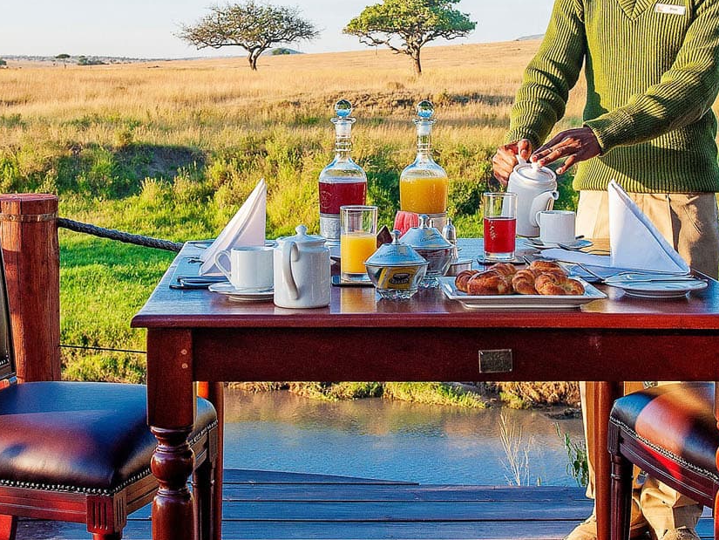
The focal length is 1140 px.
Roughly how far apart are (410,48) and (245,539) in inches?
1122

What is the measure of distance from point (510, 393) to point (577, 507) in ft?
17.9

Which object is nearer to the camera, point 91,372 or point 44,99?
point 91,372

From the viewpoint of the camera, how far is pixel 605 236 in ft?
8.67

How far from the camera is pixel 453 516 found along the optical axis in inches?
116

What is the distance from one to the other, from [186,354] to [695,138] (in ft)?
5.02

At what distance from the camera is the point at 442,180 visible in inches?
90.2

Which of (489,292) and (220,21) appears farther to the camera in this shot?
(220,21)

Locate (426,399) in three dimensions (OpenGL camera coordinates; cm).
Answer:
(50, -96, -857)

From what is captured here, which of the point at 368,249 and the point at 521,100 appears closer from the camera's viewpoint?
the point at 368,249

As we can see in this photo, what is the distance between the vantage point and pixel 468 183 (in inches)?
526

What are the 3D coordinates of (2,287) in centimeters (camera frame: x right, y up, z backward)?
(-72, -3, -234)

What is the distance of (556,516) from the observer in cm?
294

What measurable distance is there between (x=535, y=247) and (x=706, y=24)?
75cm

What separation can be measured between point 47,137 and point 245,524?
47.9ft

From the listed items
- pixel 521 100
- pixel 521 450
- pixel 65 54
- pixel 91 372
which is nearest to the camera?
pixel 521 100

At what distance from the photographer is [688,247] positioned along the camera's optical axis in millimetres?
2782

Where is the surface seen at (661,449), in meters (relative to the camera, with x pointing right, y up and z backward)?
(0.55, -0.33, -2.08)

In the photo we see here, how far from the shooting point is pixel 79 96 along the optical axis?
21.9 metres

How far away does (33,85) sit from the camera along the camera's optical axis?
23.8m

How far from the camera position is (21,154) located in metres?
15.9

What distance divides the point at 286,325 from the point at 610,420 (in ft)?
2.86

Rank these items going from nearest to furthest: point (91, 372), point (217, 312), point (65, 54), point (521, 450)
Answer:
1. point (217, 312)
2. point (521, 450)
3. point (91, 372)
4. point (65, 54)
